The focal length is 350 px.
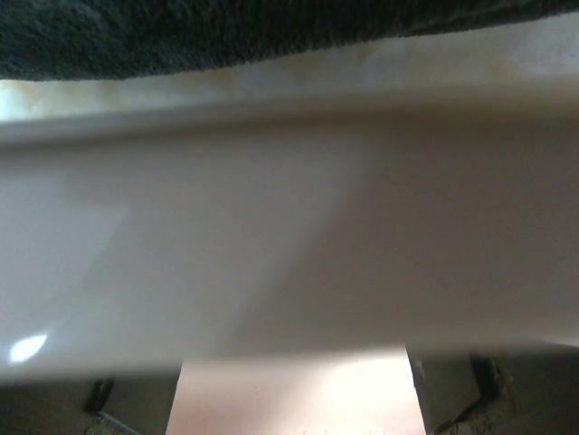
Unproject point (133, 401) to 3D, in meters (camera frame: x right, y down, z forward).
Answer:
(-0.041, 0.047, 0.089)

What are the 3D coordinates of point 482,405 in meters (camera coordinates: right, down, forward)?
(0.041, 0.041, 0.076)

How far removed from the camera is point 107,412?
0.077 meters

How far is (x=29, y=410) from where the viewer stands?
0.059 metres

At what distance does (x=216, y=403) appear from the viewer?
20.1 centimetres

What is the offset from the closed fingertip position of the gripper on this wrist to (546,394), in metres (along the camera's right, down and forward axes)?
(0.041, 0.010, -0.091)

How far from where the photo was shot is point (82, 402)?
6.9cm

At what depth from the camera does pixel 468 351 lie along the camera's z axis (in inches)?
3.37

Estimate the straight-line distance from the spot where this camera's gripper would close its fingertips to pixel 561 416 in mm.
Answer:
102

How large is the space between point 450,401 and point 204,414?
0.159m

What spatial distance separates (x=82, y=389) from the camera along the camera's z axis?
68mm

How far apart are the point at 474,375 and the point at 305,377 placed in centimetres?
13.0

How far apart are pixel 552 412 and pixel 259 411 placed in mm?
174

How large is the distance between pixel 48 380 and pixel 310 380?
0.157m

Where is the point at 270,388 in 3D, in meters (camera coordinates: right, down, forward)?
(-0.013, 0.095, 0.196)

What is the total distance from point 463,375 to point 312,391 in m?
0.131

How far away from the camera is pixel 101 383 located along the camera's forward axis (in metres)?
0.075

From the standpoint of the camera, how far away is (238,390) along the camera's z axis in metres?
0.196

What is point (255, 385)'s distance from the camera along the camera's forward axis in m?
0.195

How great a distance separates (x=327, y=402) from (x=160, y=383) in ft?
0.400
